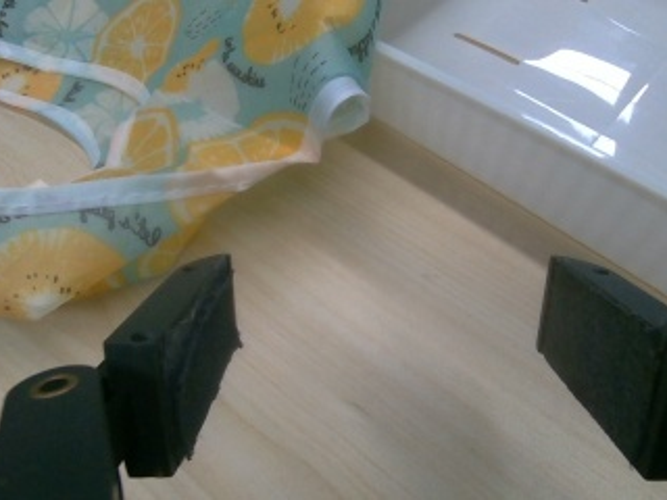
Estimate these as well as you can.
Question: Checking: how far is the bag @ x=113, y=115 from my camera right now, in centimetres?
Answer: 20 cm.

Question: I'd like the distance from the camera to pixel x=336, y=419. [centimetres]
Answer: 14 cm.

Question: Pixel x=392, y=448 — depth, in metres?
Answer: 0.14 m.

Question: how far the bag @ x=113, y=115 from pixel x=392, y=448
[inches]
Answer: 7 in.

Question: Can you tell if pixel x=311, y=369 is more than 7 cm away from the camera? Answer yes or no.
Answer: Yes.

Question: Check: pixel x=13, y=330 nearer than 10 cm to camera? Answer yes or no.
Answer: No.

